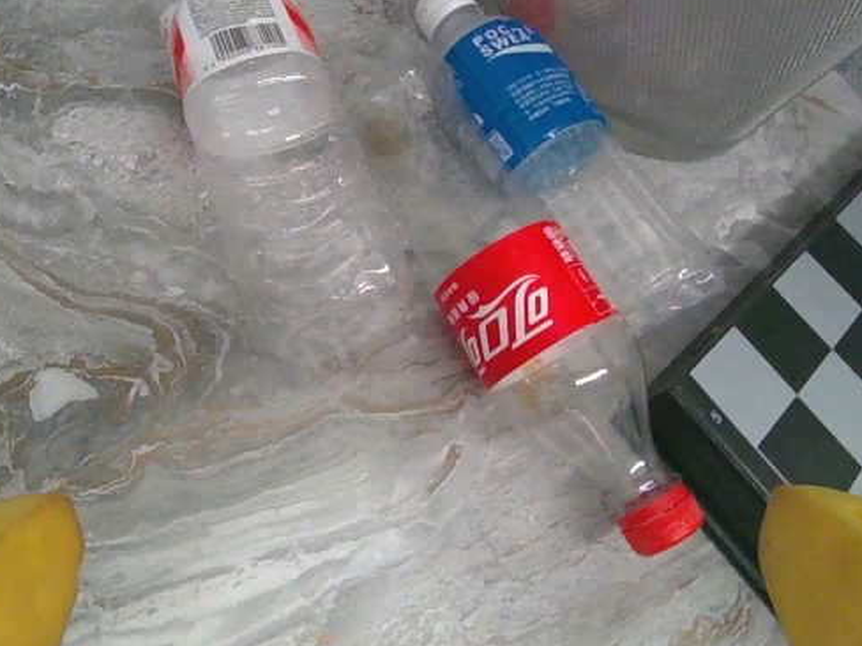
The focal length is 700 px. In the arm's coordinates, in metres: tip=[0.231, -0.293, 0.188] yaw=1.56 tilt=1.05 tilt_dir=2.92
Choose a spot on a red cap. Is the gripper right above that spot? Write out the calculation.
Red cap: pixel (665, 519)
Where the gripper would land: (245, 632)
Error right in the image ≈ 0.141 m
Error up in the image ≈ 0.038 m
Image right, in the arm's axes = (cos(yaw), sin(yaw)) = (cos(1.56), sin(1.56)) = (0.011, 1.000)
Image up, in the arm's axes = (-sin(yaw), cos(yaw)) = (-1.000, 0.011)
Move = error right × image right + error up × image up = 0.141 × (0.011, 1.000) + 0.038 × (-1.000, 0.011) = (-0.036, 0.141) m
New position = tip + move = (0.231, -0.293) + (-0.036, 0.141) = (0.195, -0.152) m
Length of the move = √((-0.036)² + 0.141²) = 0.146 m
Lined up (within 0.02 m)? 0.146 ≥ 0.02, so no
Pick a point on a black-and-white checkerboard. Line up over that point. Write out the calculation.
Black-and-white checkerboard: pixel (832, 382)
Where the gripper would land: (245, 632)
Error right in the image ≈ 0.247 m
Error up in the image ≈ 0.106 m
Image right, in the arm's axes = (cos(yaw), sin(yaw)) = (cos(1.56), sin(1.56)) = (0.011, 1.000)
Image up, in the arm's axes = (-sin(yaw), cos(yaw)) = (-1.000, 0.011)
Move = error right × image right + error up × image up = 0.247 × (0.011, 1.000) + 0.106 × (-1.000, 0.011) = (-0.103, 0.248) m
New position = tip + move = (0.231, -0.293) + (-0.103, 0.248) = (0.128, -0.045) m
Length of the move = √((-0.103)² + 0.248²) = 0.269 m
Lined up to begin with (within 0.02 m)? 0.269 ≥ 0.02, so no
